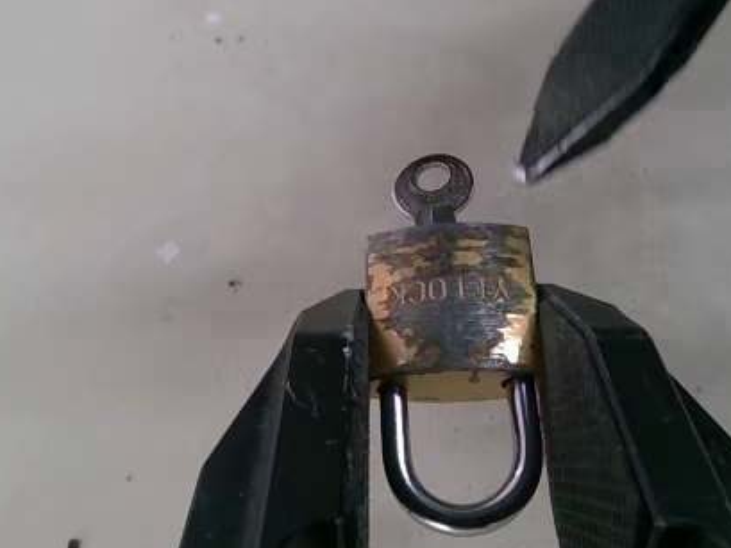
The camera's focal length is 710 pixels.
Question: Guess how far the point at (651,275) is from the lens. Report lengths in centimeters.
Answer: 16.1 cm.

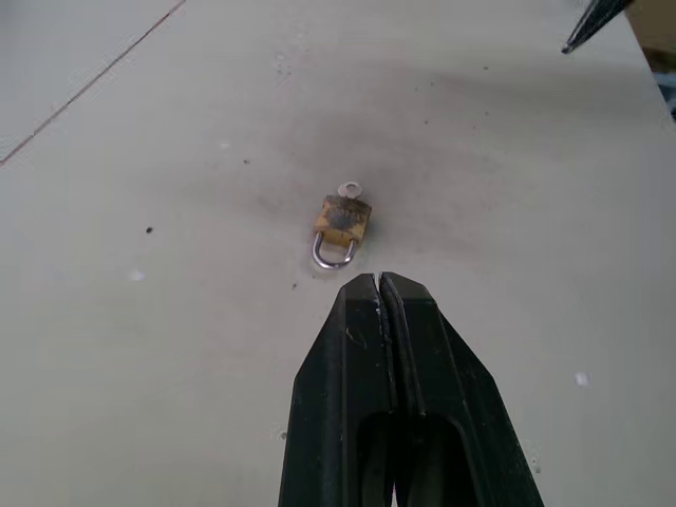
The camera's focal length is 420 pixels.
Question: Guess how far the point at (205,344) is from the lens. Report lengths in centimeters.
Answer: 16.1 cm.

